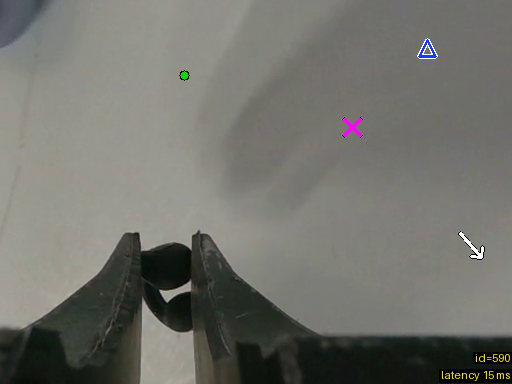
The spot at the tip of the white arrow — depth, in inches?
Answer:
6.1 inches or so.
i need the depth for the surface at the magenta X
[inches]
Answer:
Around 5.9 inches.
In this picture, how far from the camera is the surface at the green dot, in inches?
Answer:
That's 6.1 inches.
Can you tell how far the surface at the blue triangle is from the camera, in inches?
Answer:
Its depth is about 5.4 inches.
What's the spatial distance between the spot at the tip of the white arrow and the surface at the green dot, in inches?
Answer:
Approximately 4.1 inches.
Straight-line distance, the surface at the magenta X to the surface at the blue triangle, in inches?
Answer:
Around 1.1 inches, point to point.
